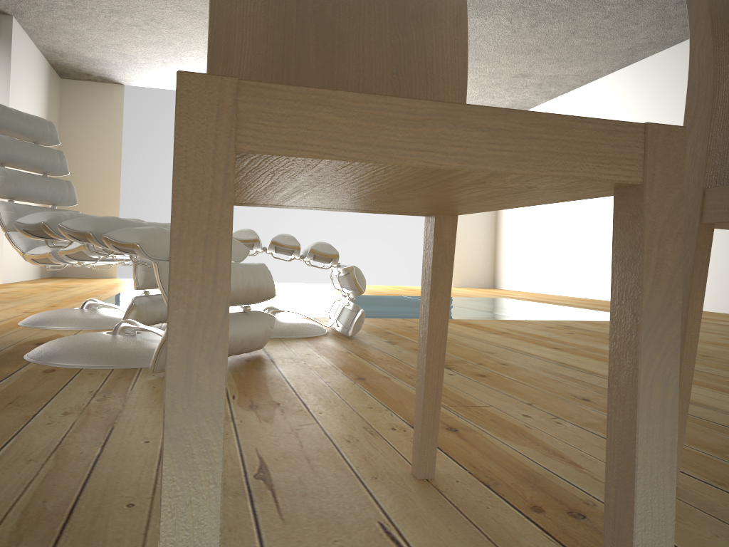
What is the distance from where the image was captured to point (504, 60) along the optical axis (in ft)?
21.3

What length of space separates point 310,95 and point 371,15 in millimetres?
468

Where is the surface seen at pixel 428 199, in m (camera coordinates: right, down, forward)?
(0.07, -0.06, 0.69)

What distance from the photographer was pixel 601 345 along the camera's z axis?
106 inches

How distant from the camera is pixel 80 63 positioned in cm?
712

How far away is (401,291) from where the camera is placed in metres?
7.12

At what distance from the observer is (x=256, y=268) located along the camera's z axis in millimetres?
1998

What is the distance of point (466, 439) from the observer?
1.15m

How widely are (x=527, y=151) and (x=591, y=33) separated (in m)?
5.88

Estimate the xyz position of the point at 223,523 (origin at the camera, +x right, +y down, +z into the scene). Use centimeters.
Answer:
(-17, 32, 75)

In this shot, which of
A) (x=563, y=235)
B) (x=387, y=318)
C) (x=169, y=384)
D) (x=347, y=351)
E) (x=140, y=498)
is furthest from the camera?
(x=563, y=235)

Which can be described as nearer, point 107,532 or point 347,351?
point 107,532

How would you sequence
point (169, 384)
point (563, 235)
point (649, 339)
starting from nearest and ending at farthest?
point (169, 384) < point (649, 339) < point (563, 235)

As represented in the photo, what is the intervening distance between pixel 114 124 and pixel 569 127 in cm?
831

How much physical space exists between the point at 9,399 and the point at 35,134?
6.73 feet

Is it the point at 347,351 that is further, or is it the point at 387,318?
the point at 387,318

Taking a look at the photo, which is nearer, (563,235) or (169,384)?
(169,384)

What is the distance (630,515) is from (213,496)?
333mm

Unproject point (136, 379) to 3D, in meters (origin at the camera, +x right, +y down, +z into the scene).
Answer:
(-0.58, 0.32, 1.60)

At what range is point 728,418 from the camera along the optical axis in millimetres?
1397

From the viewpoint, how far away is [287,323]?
2.65 meters

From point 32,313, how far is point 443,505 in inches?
115

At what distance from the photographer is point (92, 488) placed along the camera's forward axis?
0.85 metres
